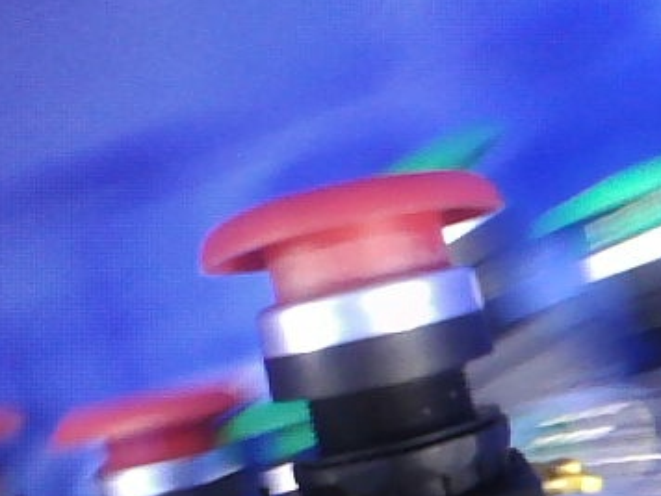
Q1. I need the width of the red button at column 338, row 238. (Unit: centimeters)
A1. 1.2 centimeters.

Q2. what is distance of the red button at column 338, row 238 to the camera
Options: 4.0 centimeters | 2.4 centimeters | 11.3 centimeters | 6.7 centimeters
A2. 11.3 centimeters

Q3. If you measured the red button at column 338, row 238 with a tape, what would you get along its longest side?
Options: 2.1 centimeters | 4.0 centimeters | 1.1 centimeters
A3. 4.0 centimeters

